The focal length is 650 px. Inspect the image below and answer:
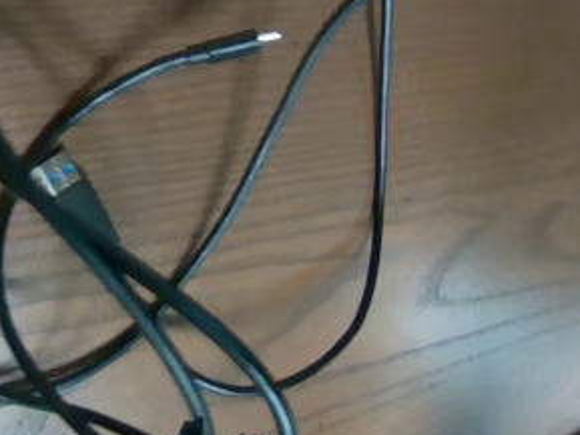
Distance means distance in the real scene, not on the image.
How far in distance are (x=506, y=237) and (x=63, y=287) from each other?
27.7 centimetres

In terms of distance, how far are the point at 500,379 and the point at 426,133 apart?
0.631ft

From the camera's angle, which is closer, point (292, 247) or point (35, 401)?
point (35, 401)

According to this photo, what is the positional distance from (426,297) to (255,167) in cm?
15.1

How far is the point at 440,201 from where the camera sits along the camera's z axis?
36.4cm

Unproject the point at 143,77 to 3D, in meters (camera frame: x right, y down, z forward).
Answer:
(-0.053, -0.051, 0.232)

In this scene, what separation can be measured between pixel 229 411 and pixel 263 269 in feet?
0.227

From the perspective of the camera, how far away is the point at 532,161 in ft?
1.345

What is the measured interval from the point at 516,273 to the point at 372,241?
0.136m

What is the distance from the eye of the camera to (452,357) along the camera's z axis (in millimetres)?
406

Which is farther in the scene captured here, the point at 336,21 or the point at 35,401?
the point at 336,21

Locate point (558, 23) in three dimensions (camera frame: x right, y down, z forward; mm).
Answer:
(143, -106, 394)

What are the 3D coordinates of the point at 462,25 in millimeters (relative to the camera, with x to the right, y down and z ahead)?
(81, -93, 342)

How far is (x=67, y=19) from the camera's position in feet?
0.689

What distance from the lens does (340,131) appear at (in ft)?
0.997

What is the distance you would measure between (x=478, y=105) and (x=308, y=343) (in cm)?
15.4

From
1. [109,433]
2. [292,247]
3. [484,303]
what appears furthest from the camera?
[484,303]

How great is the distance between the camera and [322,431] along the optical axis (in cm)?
34.6

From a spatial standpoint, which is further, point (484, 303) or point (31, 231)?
point (484, 303)

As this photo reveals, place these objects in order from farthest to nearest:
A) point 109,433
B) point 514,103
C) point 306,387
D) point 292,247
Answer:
point 514,103
point 306,387
point 292,247
point 109,433

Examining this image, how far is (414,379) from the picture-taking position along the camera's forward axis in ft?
1.267

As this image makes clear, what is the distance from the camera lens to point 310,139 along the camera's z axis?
0.963 feet

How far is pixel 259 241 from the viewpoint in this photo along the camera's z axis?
28.8cm
